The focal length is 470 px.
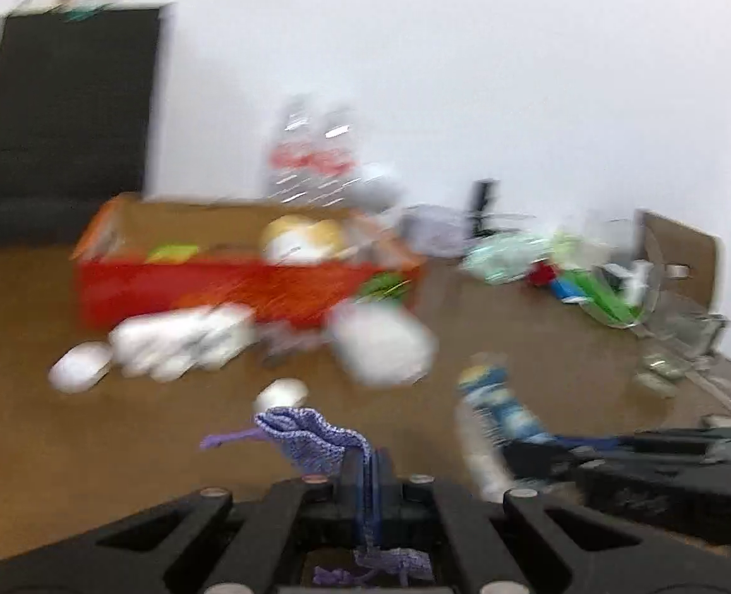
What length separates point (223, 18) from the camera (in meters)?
0.583

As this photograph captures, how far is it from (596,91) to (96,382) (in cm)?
98.0

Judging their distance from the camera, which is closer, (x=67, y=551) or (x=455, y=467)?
(x=67, y=551)

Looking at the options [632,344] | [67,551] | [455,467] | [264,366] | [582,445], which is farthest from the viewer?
[632,344]

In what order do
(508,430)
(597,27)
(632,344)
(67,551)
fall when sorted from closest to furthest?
(67,551) → (508,430) → (632,344) → (597,27)

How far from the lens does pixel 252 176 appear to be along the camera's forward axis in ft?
2.317

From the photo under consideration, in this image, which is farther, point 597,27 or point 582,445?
point 597,27

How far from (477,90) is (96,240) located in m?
0.653

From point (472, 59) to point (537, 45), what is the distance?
0.476 ft

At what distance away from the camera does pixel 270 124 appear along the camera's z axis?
0.681m

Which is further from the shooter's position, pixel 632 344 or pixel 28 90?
pixel 632 344

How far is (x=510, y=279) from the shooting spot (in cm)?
72.3

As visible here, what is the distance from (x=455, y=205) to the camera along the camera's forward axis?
33.43 inches

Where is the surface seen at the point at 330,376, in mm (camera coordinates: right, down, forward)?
(-28, 64, 379)

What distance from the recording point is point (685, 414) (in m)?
0.437

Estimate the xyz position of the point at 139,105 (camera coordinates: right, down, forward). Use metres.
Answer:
(-0.277, -0.242, 0.505)

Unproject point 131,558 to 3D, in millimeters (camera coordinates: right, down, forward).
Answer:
(-38, 41, 60)

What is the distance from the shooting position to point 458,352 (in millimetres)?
464

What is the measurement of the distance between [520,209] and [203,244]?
2.002 feet

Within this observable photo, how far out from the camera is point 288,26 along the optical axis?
2.033 feet

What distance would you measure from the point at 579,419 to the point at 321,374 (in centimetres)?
23.5

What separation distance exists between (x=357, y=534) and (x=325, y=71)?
0.706 metres

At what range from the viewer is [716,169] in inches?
41.23
